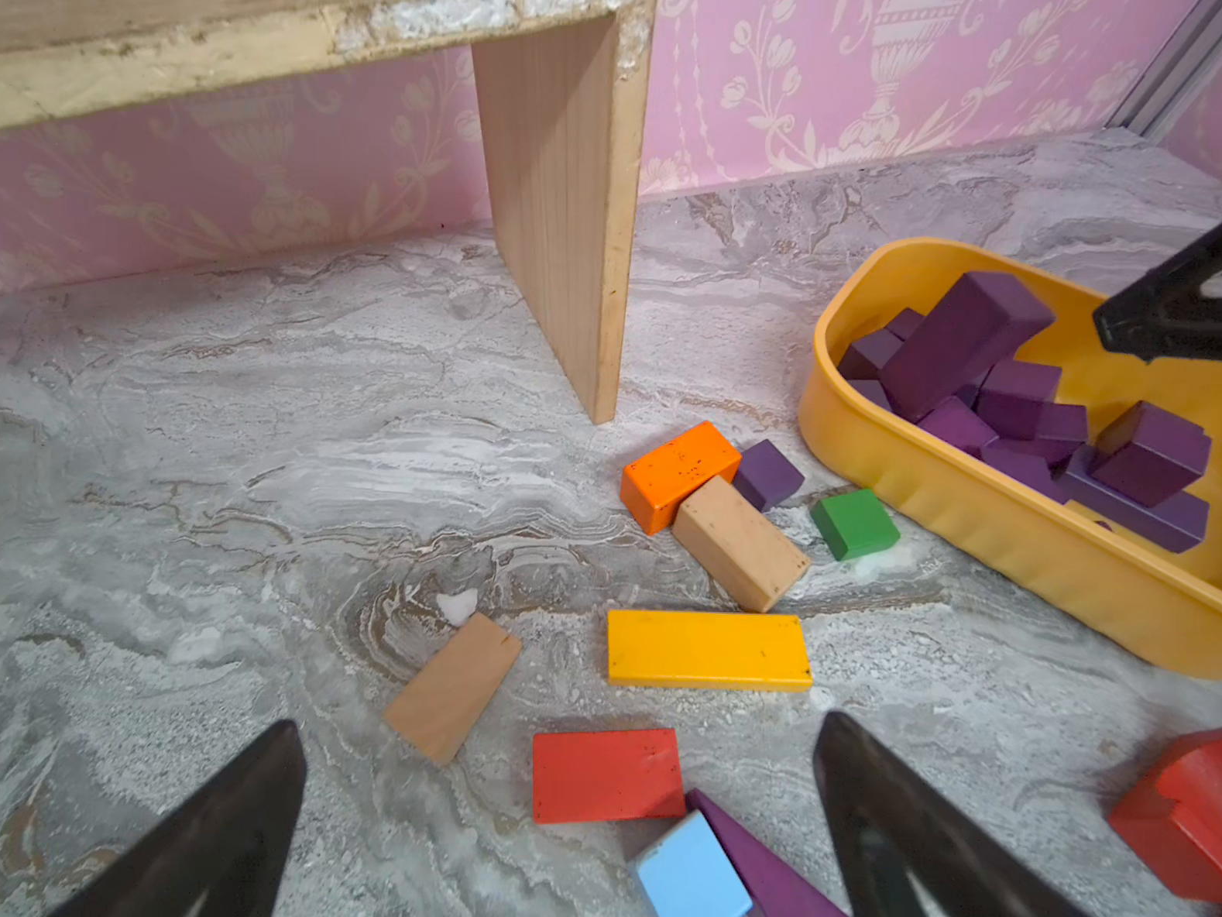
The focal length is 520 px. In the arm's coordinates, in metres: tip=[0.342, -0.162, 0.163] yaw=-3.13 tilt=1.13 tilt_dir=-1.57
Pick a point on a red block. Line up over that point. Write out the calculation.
Red block: pixel (608, 775)
Going straight down, the gripper lands at: (557, 813)
Error right in the picture: about 0.021 m
Error up in the picture: about 0.012 m
Picture right, in the arm's axes = (cos(yaw), sin(yaw)) = (cos(-3.13), sin(-3.13)) = (-1.000, -0.012)
Picture up, in the arm's axes = (-sin(yaw), cos(yaw)) = (0.012, -1.000)
Move = error right * picture right + error up * picture up = 0.021 * (-1.000, -0.012) + 0.012 * (0.012, -1.000) = (-0.021, -0.012) m
Target = tip + move = (0.342, -0.162) + (-0.021, -0.012) = (0.321, -0.174) m
Length of the move = sqrt((-0.021)^2 + (-0.012)^2) = 0.024 m
Lined up already (within 0.02 m)? 0.024 >= 0.02, so no
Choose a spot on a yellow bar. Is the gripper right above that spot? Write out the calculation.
Yellow bar: pixel (709, 648)
Going straight down, the gripper lands at: (557, 813)
Error right in the picture: about 0.070 m
Error up in the picture: about 0.058 m
Picture right, in the arm's axes = (cos(yaw), sin(yaw)) = (cos(-3.13), sin(-3.13)) = (-1.000, -0.012)
Picture up, in the arm's axes = (-sin(yaw), cos(yaw)) = (0.012, -1.000)
Move = error right * picture right + error up * picture up = 0.070 * (-1.000, -0.012) + 0.058 * (0.012, -1.000) = (-0.069, -0.059) m
Target = tip + move = (0.342, -0.162) + (-0.069, -0.059) = (0.273, -0.221) m
Length of the move = sqrt((-0.069)^2 + (-0.059)^2) = 0.091 m
Lined up (within 0.02 m)? 0.091 >= 0.02, so no
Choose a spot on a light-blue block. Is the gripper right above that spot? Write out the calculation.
Light-blue block: pixel (690, 877)
Going straight down, the gripper lands at: (557, 813)
Error right in the picture: about 0.046 m
Error up in the picture: about -0.019 m
Picture right, in the arm's axes = (cos(yaw), sin(yaw)) = (cos(-3.13), sin(-3.13)) = (-1.000, -0.012)
Picture up, in the arm's axes = (-sin(yaw), cos(yaw)) = (0.012, -1.000)
Move = error right * picture right + error up * picture up = 0.046 * (-1.000, -0.012) + (-0.019) * (0.012, -1.000) = (-0.046, 0.018) m
Target = tip + move = (0.342, -0.162) + (-0.046, 0.018) = (0.296, -0.144) m
Length of the move = sqrt((-0.046)^2 + 0.018^2) = 0.049 m
Lined up (within 0.02 m)? 0.049 >= 0.02, so no
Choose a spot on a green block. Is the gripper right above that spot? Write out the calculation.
Green block: pixel (855, 522)
Going straight down, the gripper lands at: (557, 813)
Error right in the picture: about 0.156 m
Error up in the picture: about 0.118 m
Picture right, in the arm's axes = (cos(yaw), sin(yaw)) = (cos(-3.13), sin(-3.13)) = (-1.000, -0.012)
Picture up, in the arm's axes = (-sin(yaw), cos(yaw)) = (0.012, -1.000)
Move = error right * picture right + error up * picture up = 0.156 * (-1.000, -0.012) + 0.118 * (0.012, -1.000) = (-0.155, -0.120) m
Target = tip + move = (0.342, -0.162) + (-0.155, -0.120) = (0.187, -0.282) m
Length of the move = sqrt((-0.155)^2 + (-0.120)^2) = 0.196 m
Lined up (within 0.02 m)? 0.196 >= 0.02, so no
